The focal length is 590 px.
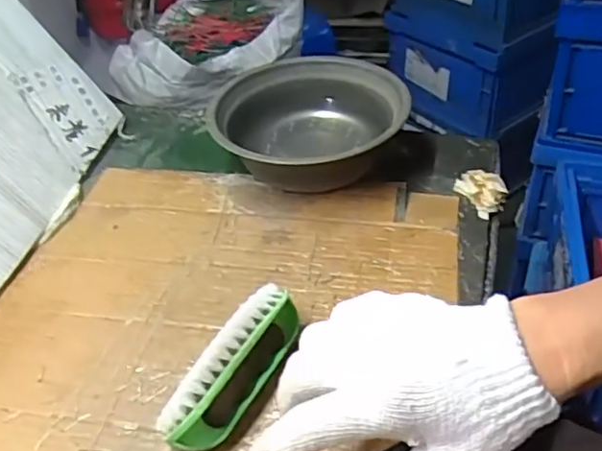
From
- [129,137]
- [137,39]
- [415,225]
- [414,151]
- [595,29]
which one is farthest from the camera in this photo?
[137,39]

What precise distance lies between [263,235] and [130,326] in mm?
133

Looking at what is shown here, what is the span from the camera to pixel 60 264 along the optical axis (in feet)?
1.69

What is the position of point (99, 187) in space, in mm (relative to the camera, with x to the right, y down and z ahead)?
(-199, -38, 588)

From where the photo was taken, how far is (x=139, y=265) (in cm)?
50.7

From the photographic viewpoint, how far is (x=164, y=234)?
1.744 ft

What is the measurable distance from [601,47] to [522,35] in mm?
442

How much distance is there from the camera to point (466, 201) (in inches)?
20.92

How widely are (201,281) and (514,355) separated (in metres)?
0.28

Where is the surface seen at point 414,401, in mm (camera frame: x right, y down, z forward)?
(51, 79, 267)

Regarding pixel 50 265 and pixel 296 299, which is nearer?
pixel 296 299

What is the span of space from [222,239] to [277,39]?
0.60 meters

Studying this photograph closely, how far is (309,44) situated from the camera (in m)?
1.80

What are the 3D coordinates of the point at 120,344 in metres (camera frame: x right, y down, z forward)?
(-0.133, 0.088, 0.446)

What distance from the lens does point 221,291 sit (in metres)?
0.48

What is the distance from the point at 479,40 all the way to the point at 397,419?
1.17 meters

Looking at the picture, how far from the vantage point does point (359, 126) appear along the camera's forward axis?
1.961ft

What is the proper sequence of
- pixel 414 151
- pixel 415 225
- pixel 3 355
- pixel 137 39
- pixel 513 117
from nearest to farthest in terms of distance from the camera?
pixel 3 355, pixel 415 225, pixel 414 151, pixel 137 39, pixel 513 117

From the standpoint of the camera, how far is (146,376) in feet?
1.39

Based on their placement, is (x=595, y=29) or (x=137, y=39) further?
(x=137, y=39)

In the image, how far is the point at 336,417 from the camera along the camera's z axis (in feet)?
0.90

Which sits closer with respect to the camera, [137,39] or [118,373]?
[118,373]

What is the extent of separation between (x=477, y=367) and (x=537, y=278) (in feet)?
2.67
